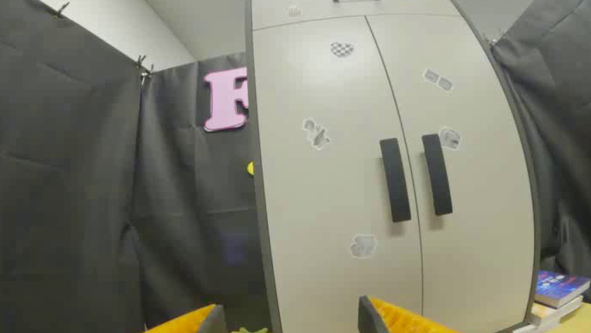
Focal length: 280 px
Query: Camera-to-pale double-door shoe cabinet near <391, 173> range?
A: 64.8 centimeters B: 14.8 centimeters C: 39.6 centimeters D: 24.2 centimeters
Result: C
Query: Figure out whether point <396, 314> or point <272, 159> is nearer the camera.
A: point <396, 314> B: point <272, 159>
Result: A
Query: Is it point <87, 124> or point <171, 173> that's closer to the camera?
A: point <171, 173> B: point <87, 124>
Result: B
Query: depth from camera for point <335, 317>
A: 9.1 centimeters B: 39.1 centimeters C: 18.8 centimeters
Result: B
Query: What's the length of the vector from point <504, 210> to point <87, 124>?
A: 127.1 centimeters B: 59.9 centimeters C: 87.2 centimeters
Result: A
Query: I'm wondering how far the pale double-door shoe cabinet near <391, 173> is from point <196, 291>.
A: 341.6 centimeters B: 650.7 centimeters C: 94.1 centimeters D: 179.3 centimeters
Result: C
